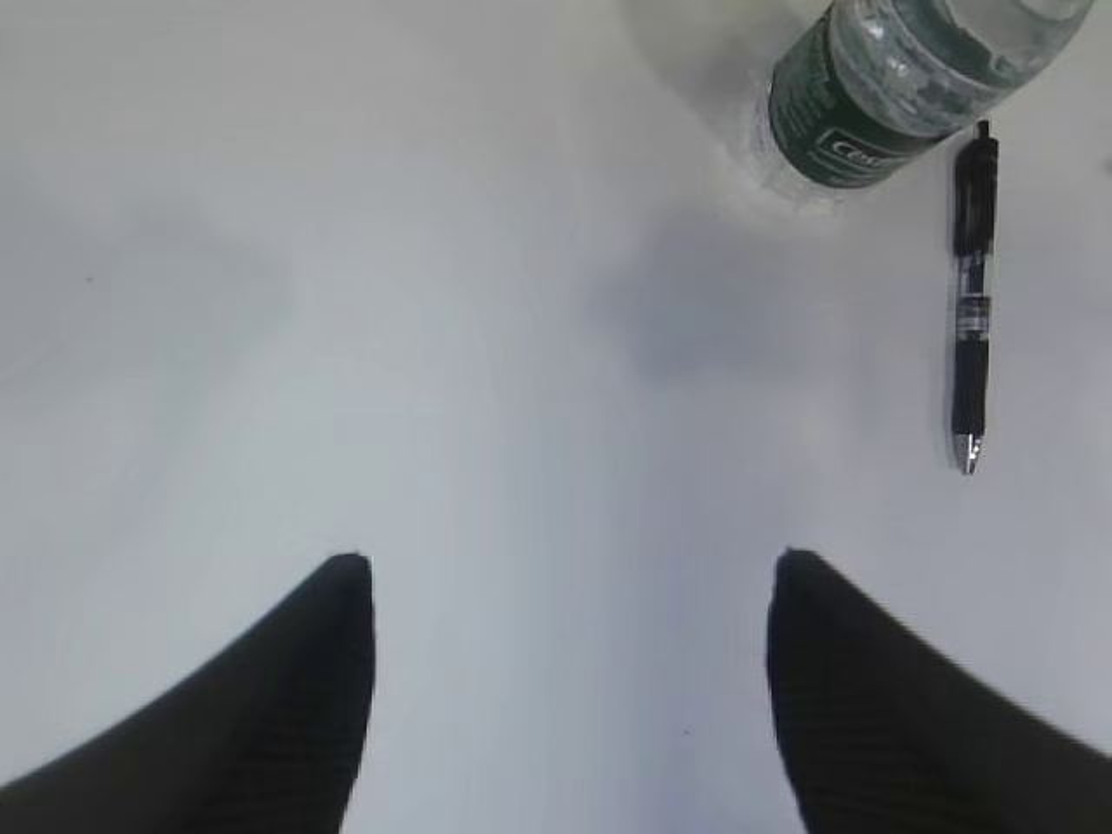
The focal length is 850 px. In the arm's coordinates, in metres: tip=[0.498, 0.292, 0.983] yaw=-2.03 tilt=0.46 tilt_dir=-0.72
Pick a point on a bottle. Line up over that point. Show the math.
Bottle: pixel (904, 89)
Where the gripper would land: (493, 515)
Error right in the picture: about 0.116 m
Error up in the picture: about 0.132 m
Picture right, in the arm's axes = (cos(yaw), sin(yaw)) = (cos(-2.03), sin(-2.03)) = (-0.443, -0.896)
Picture up, in the arm's axes = (-sin(yaw), cos(yaw)) = (0.896, -0.443)
Move = error right * picture right + error up * picture up = 0.116 * (-0.443, -0.896) + 0.132 * (0.896, -0.443) = (0.067, -0.162) m
New position = tip + move = (0.498, 0.292) + (0.067, -0.162) = (0.565, 0.130) m
Length of the move = sqrt(0.067^2 + (-0.162)^2) = 0.175 m
Lined up to begin with (within 0.02 m)? 0.175 >= 0.02, so no
